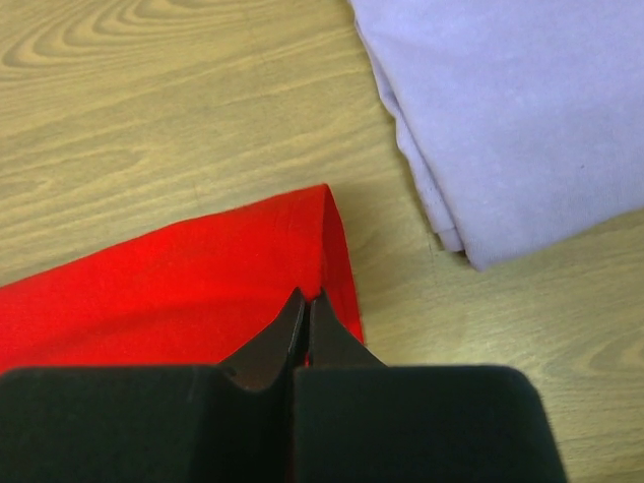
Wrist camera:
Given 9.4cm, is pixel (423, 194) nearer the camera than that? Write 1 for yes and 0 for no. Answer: 0
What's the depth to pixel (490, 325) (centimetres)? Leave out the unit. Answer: 20.0
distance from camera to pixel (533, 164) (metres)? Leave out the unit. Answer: 0.167
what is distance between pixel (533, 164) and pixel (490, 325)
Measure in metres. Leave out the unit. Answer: 0.082
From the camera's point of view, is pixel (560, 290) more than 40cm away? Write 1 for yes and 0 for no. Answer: 0
